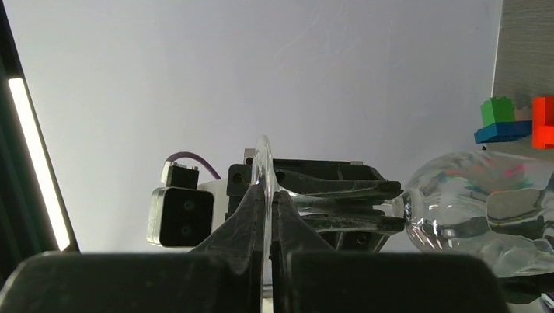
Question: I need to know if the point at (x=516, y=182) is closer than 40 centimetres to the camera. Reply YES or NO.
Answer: YES

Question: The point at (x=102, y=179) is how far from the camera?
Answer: I'd estimate 77.2 centimetres.

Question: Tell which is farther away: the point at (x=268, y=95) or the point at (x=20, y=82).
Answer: the point at (x=20, y=82)

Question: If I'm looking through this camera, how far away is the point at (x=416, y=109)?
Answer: Maybe 71.1 centimetres.

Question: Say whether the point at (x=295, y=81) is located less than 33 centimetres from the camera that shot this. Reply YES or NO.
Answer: NO

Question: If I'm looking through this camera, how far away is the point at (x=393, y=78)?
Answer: The point at (x=393, y=78) sits about 69.0 centimetres away.

